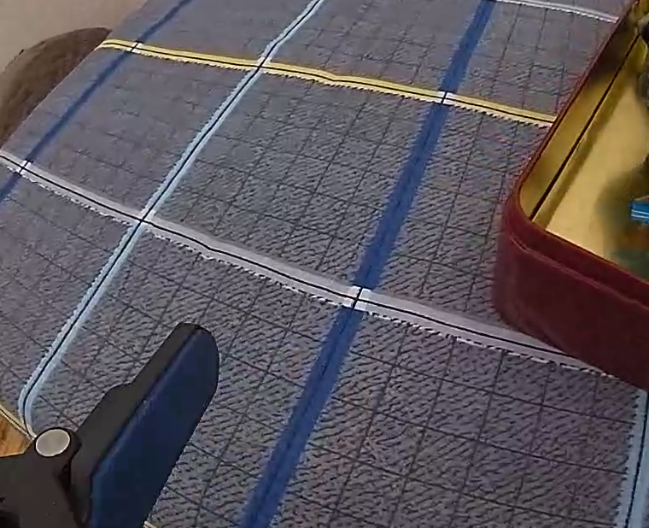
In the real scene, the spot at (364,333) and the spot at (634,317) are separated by 8.7 centimeters, point to point.
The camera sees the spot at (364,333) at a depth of 17.5 centimeters.
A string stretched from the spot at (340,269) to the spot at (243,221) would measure 4.7 centimeters.
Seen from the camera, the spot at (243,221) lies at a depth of 21.1 centimeters.
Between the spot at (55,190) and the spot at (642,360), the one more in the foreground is the spot at (642,360).
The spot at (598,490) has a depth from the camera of 13.1 centimeters.
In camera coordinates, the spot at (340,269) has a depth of 19.1 centimeters.
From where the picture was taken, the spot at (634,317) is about 11.9 centimeters away.
